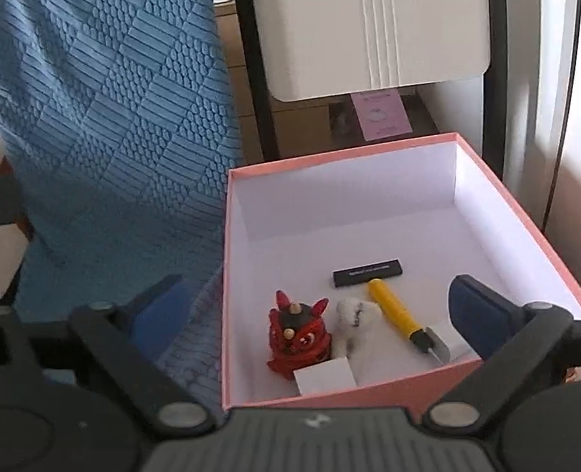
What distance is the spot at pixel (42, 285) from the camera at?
about 593 millimetres
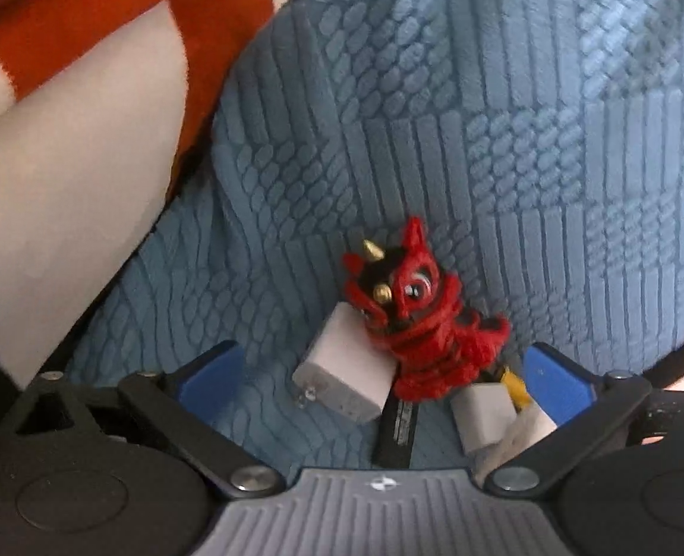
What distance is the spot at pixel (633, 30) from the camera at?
about 143 millimetres
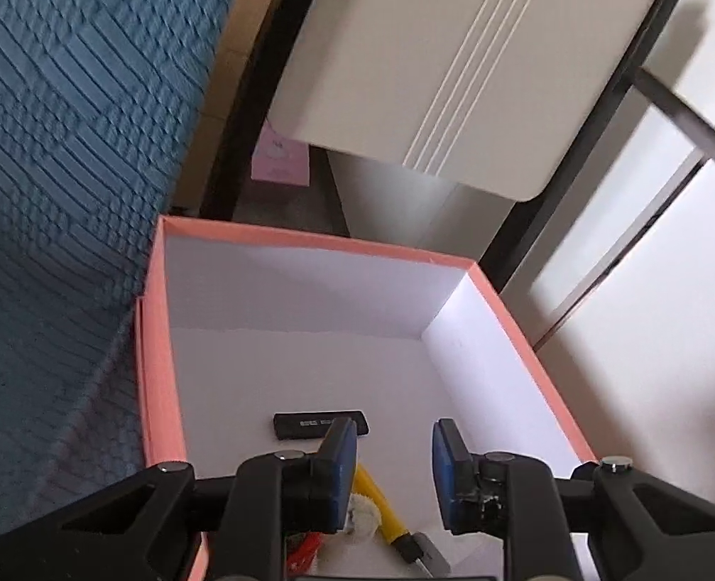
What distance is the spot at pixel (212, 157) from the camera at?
about 405 millimetres
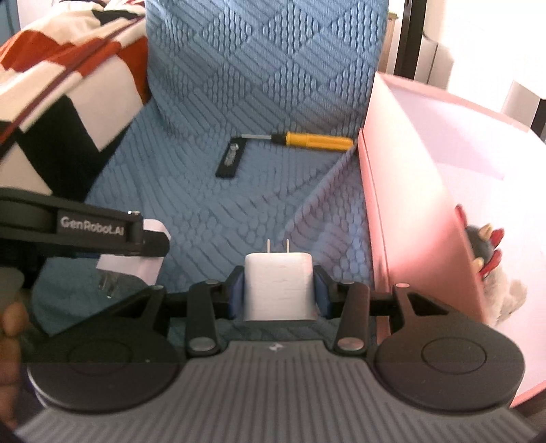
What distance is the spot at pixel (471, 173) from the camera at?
about 310 millimetres
